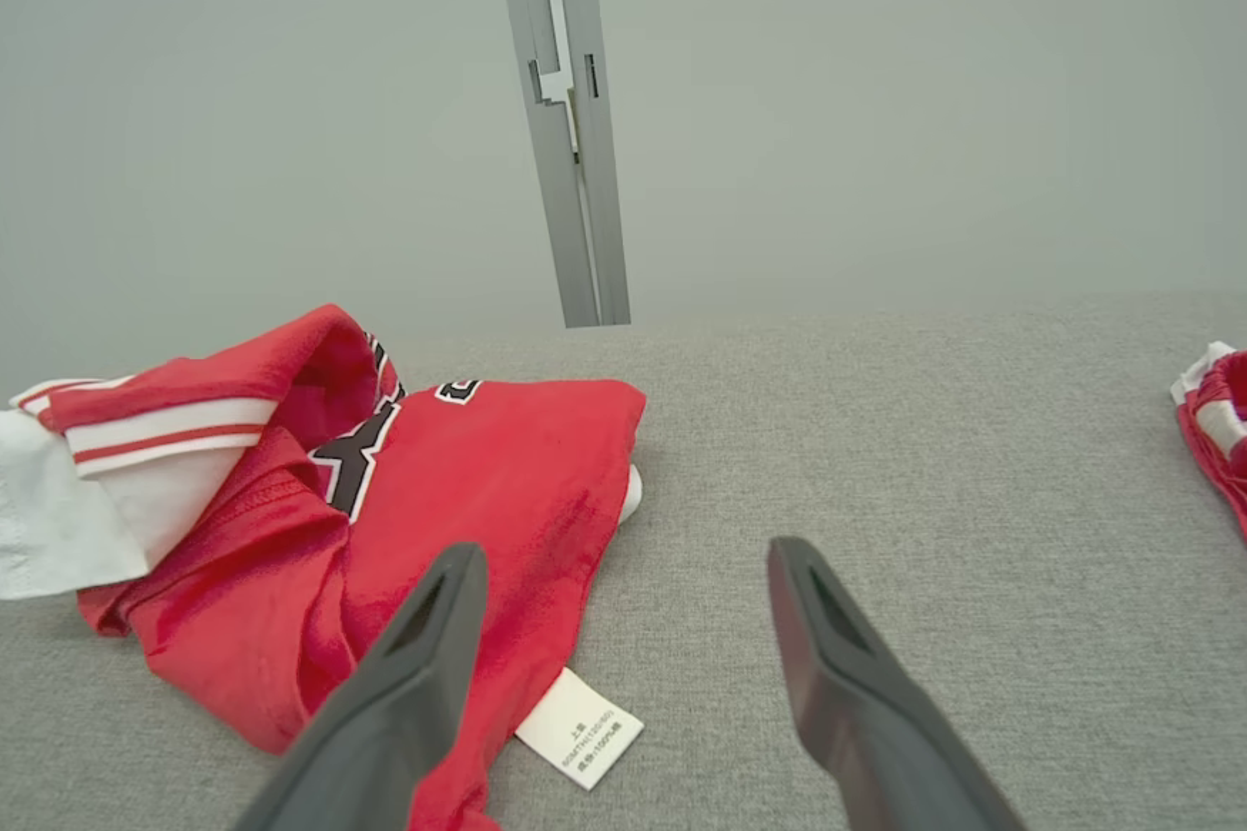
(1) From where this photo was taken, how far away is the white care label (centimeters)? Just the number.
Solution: 21.0
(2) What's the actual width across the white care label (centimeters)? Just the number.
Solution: 3.0
